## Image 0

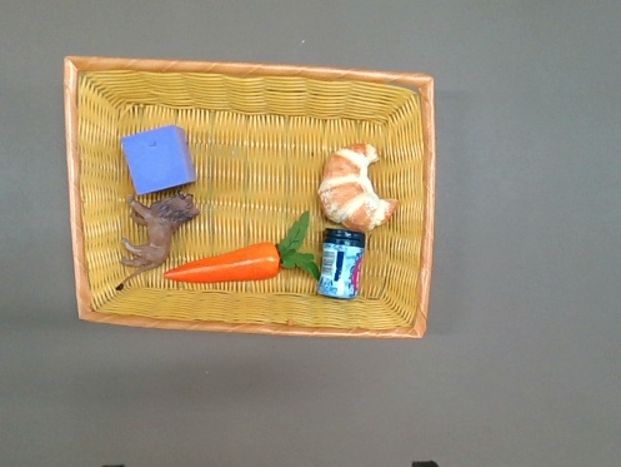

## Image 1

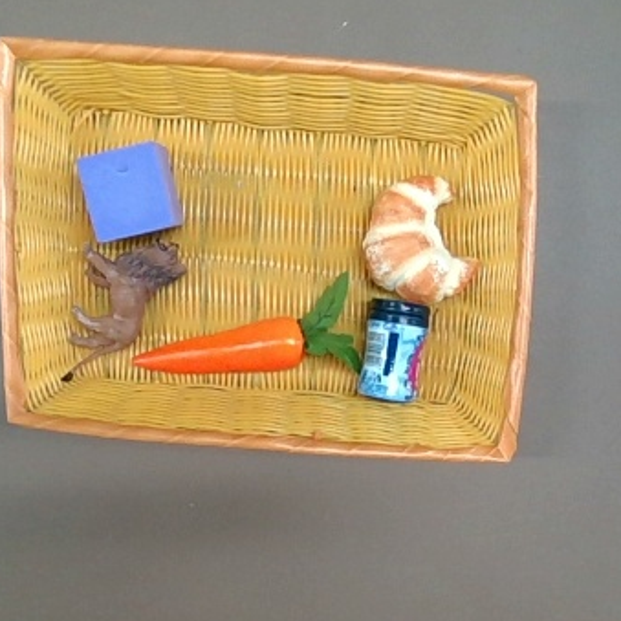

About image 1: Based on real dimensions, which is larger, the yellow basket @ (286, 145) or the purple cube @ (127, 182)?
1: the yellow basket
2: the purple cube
1
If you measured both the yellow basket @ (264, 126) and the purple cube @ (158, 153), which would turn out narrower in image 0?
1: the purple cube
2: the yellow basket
1
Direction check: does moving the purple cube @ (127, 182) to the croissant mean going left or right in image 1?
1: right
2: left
1
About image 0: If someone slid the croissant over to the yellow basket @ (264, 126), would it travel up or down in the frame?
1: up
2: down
1
